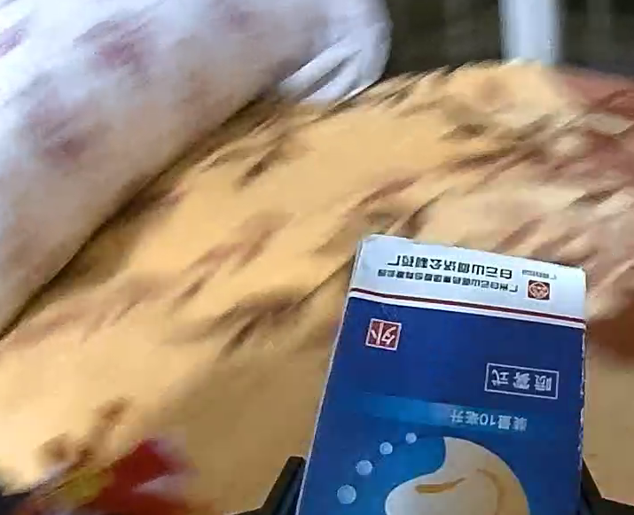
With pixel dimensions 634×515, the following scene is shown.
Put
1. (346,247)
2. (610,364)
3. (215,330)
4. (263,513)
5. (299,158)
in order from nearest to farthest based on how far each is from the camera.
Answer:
(263,513) < (610,364) < (215,330) < (346,247) < (299,158)

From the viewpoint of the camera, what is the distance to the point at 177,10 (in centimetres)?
56.7

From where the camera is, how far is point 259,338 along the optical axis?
1.206 feet

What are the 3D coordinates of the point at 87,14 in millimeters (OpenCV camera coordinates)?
(-256, -262, 509)

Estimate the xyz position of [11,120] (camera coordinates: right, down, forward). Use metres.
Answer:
(-0.278, -0.128, 0.424)

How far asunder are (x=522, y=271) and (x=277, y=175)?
0.47 m

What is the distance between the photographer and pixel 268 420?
0.29 m

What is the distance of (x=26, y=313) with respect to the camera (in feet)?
1.46

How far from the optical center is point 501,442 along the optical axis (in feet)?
0.30

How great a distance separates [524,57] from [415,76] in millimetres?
152

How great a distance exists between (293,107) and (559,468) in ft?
2.25

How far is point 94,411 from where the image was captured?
324 mm

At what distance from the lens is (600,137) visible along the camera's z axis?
493mm

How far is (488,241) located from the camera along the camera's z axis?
15.58 inches

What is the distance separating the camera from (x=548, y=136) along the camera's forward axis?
20.23 inches

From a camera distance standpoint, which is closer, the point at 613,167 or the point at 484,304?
the point at 484,304

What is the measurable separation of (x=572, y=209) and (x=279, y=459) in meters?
0.30

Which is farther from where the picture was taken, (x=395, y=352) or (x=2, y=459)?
(x=2, y=459)

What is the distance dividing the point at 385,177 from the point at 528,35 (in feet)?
0.97

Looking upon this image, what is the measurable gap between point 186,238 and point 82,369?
0.17 m

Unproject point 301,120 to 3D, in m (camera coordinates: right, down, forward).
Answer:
(-0.025, -0.176, 0.690)

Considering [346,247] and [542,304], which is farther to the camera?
[346,247]

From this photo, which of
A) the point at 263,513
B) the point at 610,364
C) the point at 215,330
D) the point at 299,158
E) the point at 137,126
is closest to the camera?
the point at 263,513
